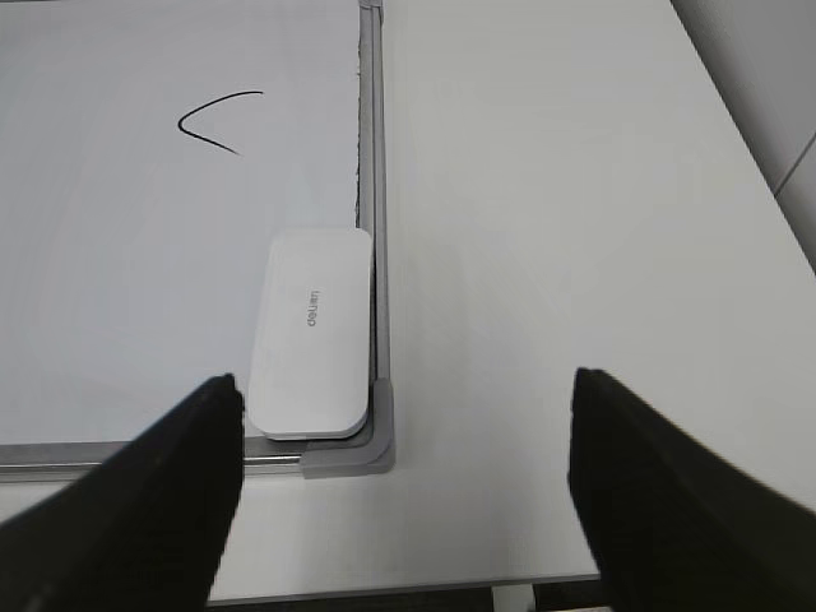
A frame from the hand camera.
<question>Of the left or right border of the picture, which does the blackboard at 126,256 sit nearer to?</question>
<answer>Left</answer>
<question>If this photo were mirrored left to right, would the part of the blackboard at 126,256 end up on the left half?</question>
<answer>No</answer>
